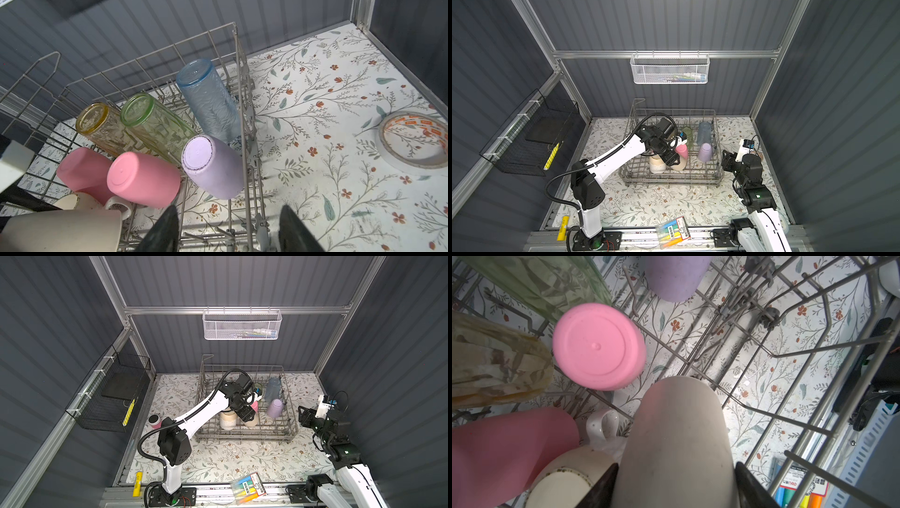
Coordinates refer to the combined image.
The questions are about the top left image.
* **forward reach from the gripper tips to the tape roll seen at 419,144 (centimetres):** 17.3
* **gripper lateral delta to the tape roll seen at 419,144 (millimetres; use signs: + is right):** +303
